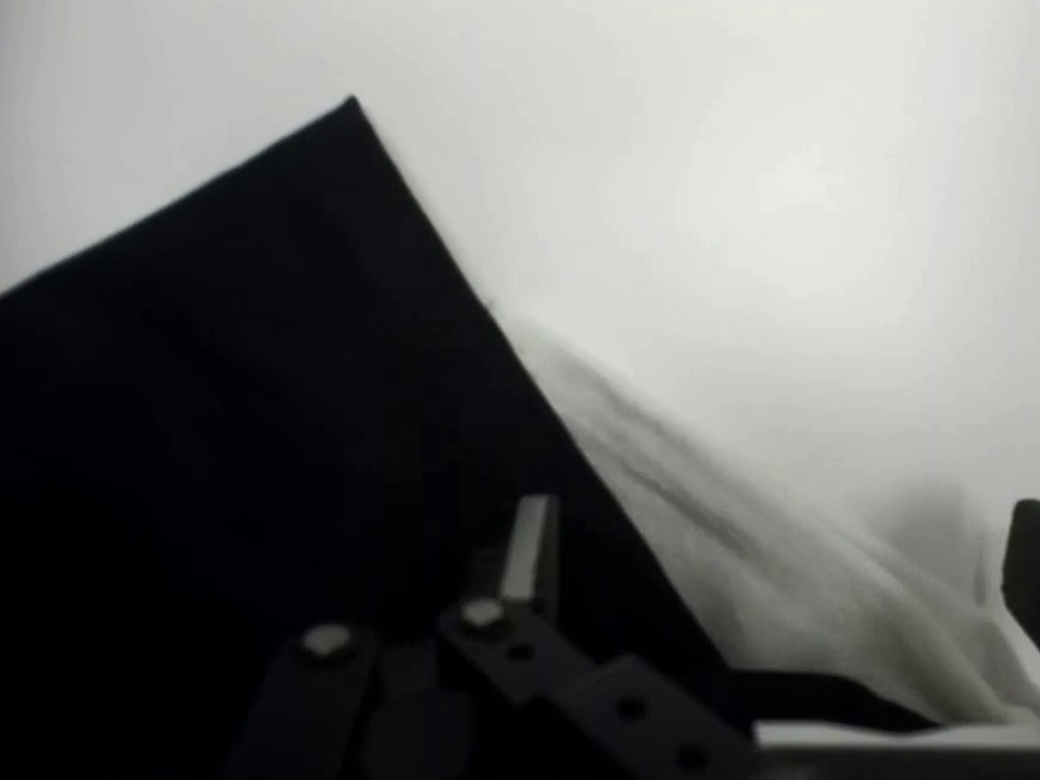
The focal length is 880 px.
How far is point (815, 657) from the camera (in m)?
0.183
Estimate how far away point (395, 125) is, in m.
0.200
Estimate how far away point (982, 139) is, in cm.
17.8
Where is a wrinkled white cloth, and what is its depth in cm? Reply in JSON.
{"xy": [809, 600], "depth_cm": 18.3}
